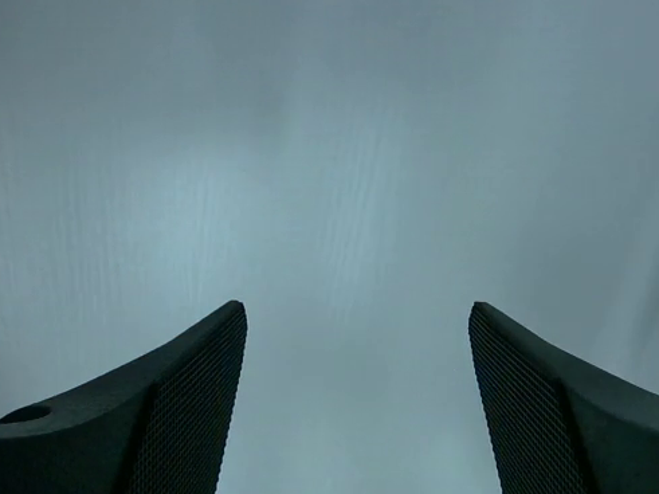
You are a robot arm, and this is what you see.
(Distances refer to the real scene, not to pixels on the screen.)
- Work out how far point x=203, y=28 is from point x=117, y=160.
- Approx. 79 millimeters
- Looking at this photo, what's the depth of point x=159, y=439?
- Approx. 88 millimeters
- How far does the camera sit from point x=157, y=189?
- Approx. 285 millimeters
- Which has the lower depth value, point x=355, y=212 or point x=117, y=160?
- Point x=117, y=160
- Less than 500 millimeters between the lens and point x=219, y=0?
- Yep
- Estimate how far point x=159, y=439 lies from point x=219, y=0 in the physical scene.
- Approx. 230 millimeters
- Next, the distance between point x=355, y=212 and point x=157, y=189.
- Approx. 115 millimeters
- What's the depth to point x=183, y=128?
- Approx. 277 millimeters
